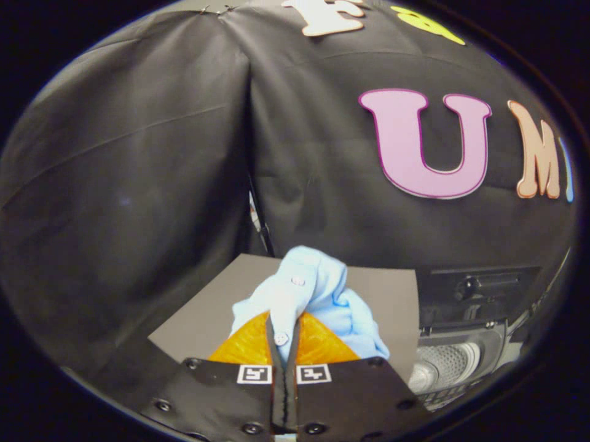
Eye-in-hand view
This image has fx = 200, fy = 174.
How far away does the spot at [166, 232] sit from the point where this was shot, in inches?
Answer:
about 13.0 inches
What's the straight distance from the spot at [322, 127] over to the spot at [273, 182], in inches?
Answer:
about 8.3 inches
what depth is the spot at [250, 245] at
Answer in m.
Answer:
about 0.572 meters
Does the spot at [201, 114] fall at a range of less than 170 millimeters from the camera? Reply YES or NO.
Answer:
NO
